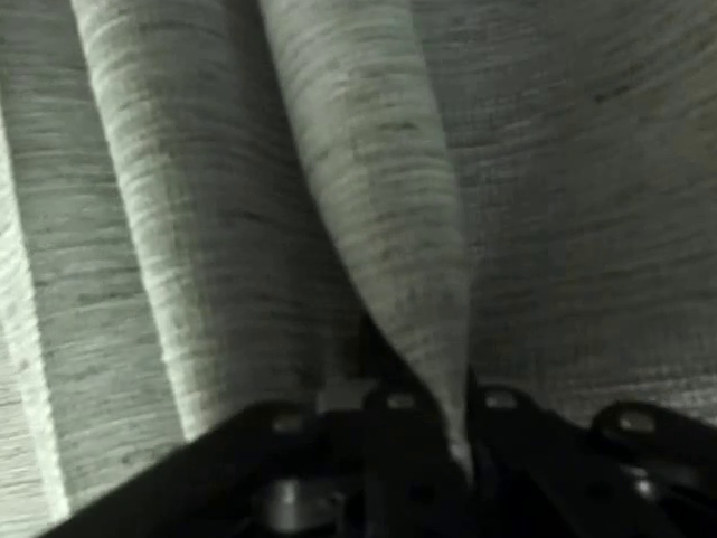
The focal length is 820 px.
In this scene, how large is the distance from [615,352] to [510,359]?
20 millimetres

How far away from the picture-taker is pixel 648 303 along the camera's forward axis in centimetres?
16.9

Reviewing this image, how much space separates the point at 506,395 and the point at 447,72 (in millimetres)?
75

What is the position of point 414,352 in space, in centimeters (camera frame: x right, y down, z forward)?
(0.9, 1.4, 14.2)

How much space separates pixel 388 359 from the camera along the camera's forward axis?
0.474ft

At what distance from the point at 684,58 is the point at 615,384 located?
65 millimetres

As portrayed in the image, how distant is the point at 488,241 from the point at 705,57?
0.05 metres

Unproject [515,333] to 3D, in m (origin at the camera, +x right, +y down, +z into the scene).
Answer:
(0.031, 0.013, 0.175)

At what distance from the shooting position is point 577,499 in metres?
0.10

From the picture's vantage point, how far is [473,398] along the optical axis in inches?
5.23

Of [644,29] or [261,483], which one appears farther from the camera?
[644,29]

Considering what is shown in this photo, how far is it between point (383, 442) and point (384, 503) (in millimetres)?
18

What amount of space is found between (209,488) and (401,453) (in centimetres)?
2.5

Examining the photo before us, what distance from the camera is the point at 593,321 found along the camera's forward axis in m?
0.17

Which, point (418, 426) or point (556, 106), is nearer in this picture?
point (418, 426)

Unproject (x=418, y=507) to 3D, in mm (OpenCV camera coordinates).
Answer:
(7, 27, 97)

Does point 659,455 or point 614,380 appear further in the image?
point 614,380

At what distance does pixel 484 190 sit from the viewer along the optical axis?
17.6 centimetres

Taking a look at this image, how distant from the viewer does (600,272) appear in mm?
171

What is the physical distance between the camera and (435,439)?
0.12m

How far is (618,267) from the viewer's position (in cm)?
17.1
